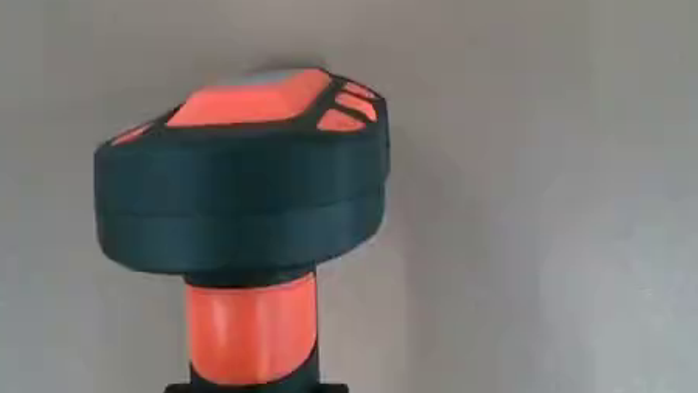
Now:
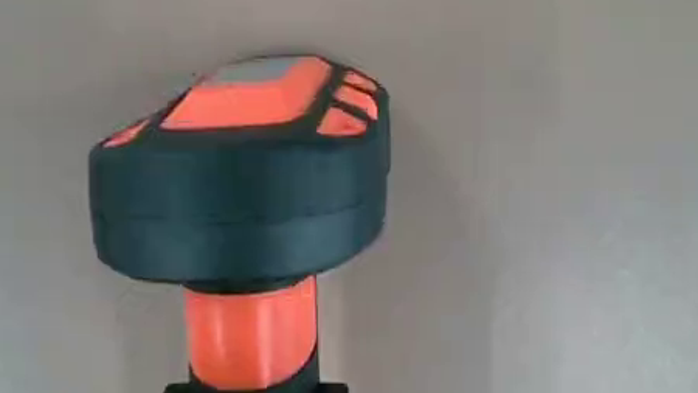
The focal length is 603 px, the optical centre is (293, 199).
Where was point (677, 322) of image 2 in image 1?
[676, 289]
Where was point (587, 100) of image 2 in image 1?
[592, 91]
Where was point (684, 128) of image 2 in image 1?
[682, 114]
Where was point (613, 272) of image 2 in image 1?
[618, 246]
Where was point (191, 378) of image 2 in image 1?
on the gripper
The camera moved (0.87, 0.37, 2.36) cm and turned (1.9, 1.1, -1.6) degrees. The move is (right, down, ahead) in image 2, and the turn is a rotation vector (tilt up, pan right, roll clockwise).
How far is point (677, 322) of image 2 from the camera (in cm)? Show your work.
Same point in image 1: (676, 289)
Lens distortion: small
Corrected for the turn = (676, 289) rotated by (-1.9, -1.1, 1.6) degrees = (659, 319)
Disparity in x = 659 − 677 = -18 px
Pixels from centre = 659 − 293 = 366 px
Depth = (focal length × move right − pixels from centre × move ahead) ÷ disparity = (603 × 0.87 − 366 × 2.36) ÷ (-18) = (524.61 − 863.76) ÷ (-18) = -339.15 ÷ (-18) = 18.8 cm
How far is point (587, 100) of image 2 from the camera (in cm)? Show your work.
Same point in image 1: (592, 91)
Lens distortion: small
Corrected for the turn = (592, 91) rotated by (-1.9, -1.1, 1.6) degrees = (579, 121)
Disparity in y = 121 − 100 = 21 px
Pixels from centre = 121 − 199 = -78 px
Depth = (focal length × move down − pixels from centre × move ahead) ÷ disparity = (603 × 0.37 − (-78) × 2.36) ÷ 21 = (223.11 − (-184.08)) ÷ 21 = 407.19 ÷ 21 = 19.4 cm
